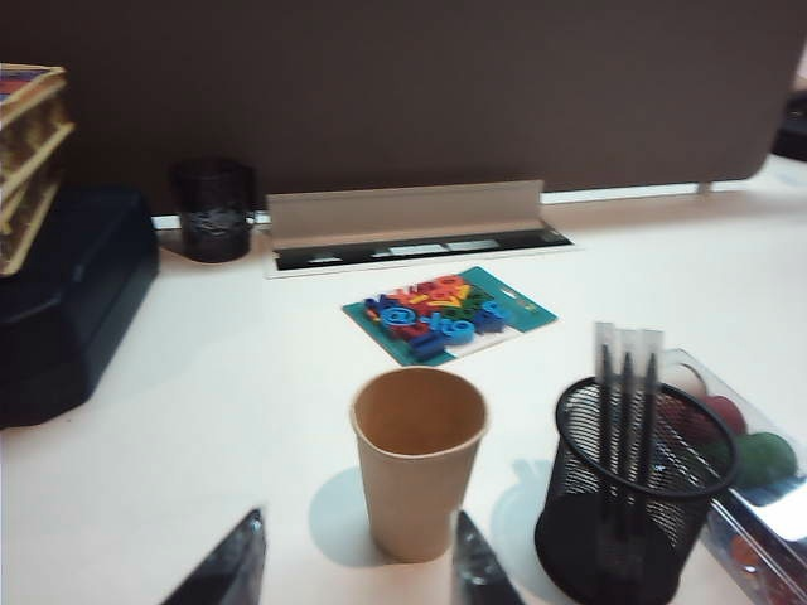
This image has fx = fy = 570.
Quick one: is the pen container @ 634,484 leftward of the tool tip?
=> No
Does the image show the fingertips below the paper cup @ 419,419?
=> Yes
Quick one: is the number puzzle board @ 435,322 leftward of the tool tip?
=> No
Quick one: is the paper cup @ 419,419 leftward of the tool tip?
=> No
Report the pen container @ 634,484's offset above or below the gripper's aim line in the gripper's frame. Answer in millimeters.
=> Down 120 millimeters
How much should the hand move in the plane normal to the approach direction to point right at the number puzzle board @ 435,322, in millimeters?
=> Right 25 millimeters, then down 194 millimeters
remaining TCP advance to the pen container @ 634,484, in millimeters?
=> Approx. 126 millimeters
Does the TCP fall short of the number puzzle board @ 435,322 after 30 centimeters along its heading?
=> Yes
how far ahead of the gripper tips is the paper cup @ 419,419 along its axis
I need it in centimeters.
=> Approx. 21 centimeters
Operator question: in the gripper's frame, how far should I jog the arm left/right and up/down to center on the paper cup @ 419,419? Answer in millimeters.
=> Right 10 millimeters, then down 152 millimeters
